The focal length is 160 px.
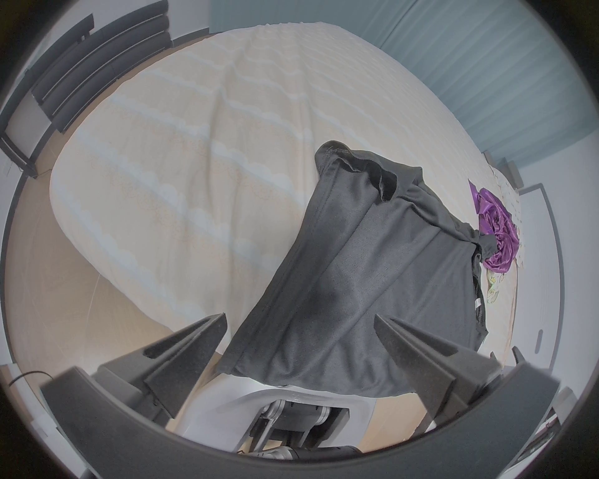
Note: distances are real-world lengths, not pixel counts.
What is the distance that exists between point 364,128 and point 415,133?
193mm

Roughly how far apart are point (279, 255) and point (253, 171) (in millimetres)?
89

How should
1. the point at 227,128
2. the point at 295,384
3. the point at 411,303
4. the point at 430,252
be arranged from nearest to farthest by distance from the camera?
the point at 295,384, the point at 227,128, the point at 411,303, the point at 430,252

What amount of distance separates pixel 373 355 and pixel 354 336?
0.141ft

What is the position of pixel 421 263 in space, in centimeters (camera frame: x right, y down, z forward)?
(17.6, 3.4, 19.7)

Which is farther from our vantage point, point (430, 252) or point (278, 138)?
point (430, 252)

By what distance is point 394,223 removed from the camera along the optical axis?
7.46 inches

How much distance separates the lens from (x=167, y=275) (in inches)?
4.59

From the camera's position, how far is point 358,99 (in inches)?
9.66

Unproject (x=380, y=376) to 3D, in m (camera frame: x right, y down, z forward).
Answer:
(0.102, 0.171, 0.151)

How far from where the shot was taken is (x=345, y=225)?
167mm

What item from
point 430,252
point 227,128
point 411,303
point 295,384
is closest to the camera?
point 295,384

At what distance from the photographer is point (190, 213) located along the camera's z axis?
0.13 m

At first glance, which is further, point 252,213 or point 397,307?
point 397,307

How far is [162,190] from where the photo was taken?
0.12 m

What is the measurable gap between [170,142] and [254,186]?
4.47 inches

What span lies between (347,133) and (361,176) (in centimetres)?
8.3

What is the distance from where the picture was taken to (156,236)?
0.12 m

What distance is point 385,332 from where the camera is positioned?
7.6 centimetres

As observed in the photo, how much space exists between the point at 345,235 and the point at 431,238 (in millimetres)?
170

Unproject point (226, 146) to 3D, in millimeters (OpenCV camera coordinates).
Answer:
(-78, -100, 151)

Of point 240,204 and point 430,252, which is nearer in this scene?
point 240,204

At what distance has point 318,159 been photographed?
0.568 feet
